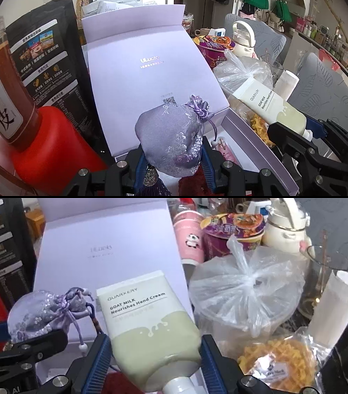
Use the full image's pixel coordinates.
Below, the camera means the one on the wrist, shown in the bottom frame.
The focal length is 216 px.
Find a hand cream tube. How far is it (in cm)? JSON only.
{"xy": [148, 323], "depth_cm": 12.1}
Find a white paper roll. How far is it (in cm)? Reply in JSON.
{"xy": [338, 308], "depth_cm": 19.1}
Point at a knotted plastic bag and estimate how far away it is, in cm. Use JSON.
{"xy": [246, 295], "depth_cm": 23.4}
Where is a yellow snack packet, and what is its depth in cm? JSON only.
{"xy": [279, 365], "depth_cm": 19.6}
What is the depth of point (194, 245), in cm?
41.9
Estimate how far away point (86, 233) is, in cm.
32.9
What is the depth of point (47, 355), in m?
0.139
